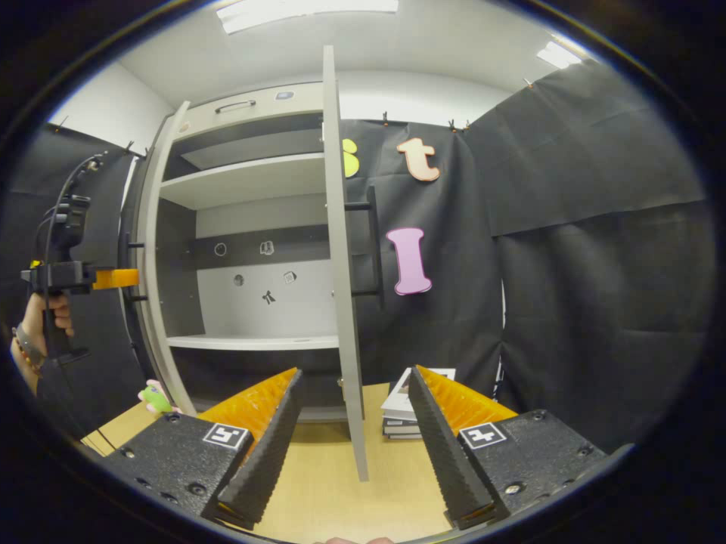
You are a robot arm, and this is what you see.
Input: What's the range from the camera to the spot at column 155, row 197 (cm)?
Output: 39.7 cm
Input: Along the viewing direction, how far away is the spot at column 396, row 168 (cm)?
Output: 104.3 cm
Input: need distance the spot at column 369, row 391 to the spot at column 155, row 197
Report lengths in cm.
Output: 100.7 cm
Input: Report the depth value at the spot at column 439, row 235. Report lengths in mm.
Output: 1029 mm
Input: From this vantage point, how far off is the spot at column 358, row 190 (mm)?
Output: 1022 mm
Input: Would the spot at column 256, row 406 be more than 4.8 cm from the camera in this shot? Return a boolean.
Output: True
